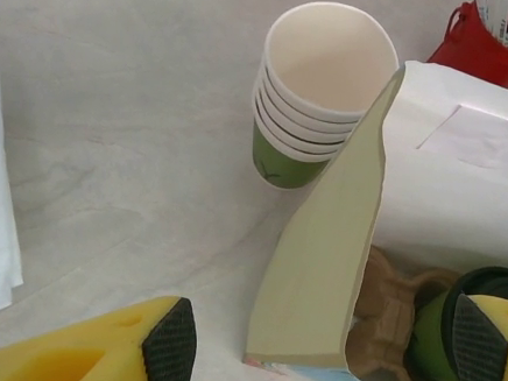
(1) which way to slide the takeout coffee at x=431, y=341 so it lines up with the gripper, left or right in the photo?
Solution: left
(2) Is it left or right that the brown carrier at x=392, y=303 needs to move in order to be horizontally centred in the image?
Solution: left
(3) Can you tell me whether moving the gripper 300 mm forward would bring its fingertips beyond the brown carrier at x=392, y=303?
Solution: yes
